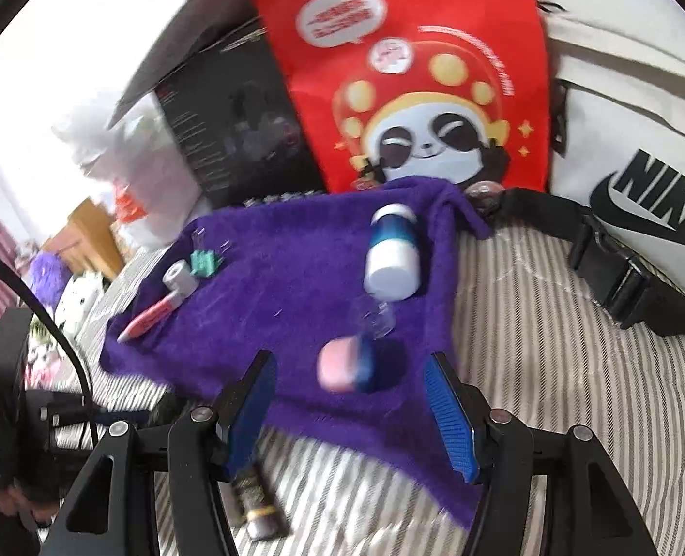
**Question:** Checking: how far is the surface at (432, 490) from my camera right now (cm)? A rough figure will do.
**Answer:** 11 cm

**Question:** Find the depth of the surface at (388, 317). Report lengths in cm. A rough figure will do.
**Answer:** 20 cm

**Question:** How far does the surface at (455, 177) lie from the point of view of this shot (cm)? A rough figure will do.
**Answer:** 25 cm

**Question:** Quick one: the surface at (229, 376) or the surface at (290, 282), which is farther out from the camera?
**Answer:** the surface at (290, 282)

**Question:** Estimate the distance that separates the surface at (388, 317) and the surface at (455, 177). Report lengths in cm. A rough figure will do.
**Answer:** 14 cm

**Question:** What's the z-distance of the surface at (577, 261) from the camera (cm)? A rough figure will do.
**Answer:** 17 cm

